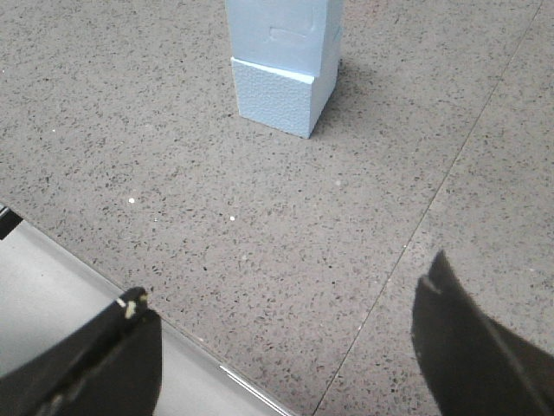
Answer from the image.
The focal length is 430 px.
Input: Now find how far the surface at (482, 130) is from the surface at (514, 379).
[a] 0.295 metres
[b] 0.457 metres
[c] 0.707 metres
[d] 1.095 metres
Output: [a]
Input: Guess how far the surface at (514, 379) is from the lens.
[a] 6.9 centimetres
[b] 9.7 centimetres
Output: [a]
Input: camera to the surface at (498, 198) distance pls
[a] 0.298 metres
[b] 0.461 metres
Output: [a]
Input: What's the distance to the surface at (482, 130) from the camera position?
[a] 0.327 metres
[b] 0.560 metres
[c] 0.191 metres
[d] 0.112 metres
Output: [a]
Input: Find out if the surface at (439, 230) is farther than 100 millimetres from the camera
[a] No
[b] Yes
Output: [b]
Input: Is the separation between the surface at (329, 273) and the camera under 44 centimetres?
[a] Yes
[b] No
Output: [a]
